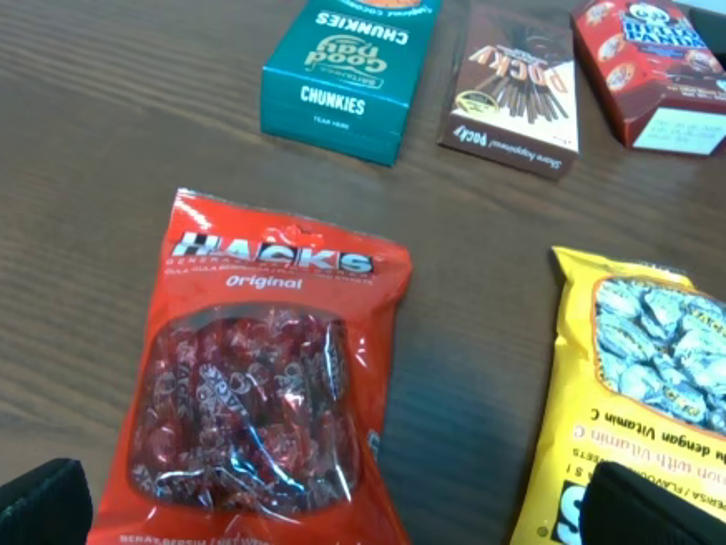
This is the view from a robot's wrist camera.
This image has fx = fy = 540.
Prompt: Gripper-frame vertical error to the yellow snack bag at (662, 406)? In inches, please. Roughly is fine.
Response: The gripper should go 2 in down.

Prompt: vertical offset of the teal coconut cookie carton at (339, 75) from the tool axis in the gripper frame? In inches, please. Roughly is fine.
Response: Move 2 in up.

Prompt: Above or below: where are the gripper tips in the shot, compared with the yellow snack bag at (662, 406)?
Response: The gripper tips appear below the yellow snack bag at (662, 406) in the shot.

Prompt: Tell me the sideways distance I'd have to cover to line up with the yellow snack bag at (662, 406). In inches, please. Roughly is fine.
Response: Looks like 5 in right.

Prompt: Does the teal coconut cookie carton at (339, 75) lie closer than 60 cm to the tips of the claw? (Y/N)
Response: Y

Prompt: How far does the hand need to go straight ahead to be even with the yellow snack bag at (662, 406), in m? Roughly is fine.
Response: About 0.10 m along the axis.

